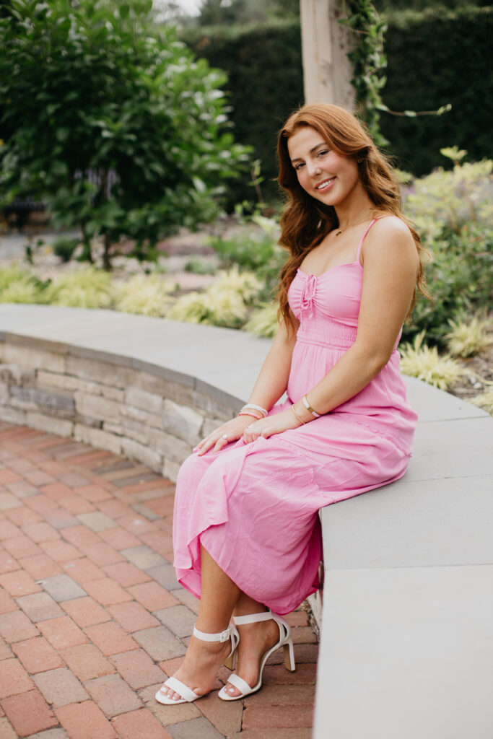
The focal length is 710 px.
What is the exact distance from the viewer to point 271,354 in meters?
2.34

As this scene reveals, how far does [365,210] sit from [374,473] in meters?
0.79

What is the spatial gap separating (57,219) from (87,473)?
2.56m

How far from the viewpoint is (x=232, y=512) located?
5.95ft

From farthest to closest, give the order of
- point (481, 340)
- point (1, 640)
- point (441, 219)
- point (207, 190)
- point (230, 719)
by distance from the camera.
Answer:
point (207, 190) → point (441, 219) → point (481, 340) → point (1, 640) → point (230, 719)

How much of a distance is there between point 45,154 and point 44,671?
4.29m

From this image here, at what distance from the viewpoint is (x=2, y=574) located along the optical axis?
2711mm

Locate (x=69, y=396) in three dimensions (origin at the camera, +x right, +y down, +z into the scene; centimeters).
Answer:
(-105, 16, 423)

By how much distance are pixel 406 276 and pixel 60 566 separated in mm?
1757

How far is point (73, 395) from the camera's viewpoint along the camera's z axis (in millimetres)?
4207

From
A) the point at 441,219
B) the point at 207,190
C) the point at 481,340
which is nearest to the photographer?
the point at 481,340

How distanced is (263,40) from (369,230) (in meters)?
9.49

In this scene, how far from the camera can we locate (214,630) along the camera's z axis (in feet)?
6.18

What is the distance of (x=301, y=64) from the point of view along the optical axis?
1012 cm

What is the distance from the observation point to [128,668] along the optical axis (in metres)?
2.12

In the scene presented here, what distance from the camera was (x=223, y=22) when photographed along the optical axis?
68.5ft

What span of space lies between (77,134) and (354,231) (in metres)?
3.76

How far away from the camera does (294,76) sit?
1028 centimetres

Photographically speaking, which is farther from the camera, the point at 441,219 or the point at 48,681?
the point at 441,219

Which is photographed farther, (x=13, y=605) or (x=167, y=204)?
(x=167, y=204)

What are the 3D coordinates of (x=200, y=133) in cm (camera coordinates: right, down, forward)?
(-37, -191, 573)

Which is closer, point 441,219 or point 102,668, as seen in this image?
point 102,668

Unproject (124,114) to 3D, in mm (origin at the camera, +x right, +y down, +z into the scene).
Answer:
(-883, -1846, 5137)
